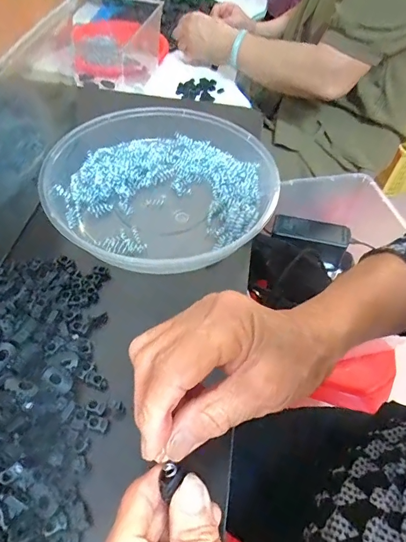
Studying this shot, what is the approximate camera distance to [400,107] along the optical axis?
0.822 m

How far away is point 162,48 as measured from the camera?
32.74 inches

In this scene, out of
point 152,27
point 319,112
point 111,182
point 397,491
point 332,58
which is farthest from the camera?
point 319,112

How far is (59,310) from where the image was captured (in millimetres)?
306

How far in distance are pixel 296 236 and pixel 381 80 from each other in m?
0.380

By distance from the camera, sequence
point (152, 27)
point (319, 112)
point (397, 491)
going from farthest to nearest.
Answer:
1. point (319, 112)
2. point (152, 27)
3. point (397, 491)

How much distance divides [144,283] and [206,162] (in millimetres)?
161

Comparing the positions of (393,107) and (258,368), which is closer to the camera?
(258,368)

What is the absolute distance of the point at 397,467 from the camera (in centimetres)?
28.6

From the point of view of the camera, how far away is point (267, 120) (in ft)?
2.643

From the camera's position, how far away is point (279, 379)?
0.182 meters

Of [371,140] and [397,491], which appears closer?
[397,491]

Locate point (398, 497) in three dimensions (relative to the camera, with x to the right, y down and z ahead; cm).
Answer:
(13.9, 16.1, 26.4)

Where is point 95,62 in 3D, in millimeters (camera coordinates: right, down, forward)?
(-221, -427, 762)

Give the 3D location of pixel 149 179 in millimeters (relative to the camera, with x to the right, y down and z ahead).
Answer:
(-59, -100, 409)

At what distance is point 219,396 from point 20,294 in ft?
0.694

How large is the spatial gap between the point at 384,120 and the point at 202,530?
0.800 meters

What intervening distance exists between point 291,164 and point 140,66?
37.7 cm

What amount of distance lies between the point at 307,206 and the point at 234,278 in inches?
10.89

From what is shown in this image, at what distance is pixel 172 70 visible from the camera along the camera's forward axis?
2.761 ft

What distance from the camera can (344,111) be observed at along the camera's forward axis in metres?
0.769

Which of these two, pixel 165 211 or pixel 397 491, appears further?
pixel 165 211

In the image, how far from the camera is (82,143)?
44.8 cm
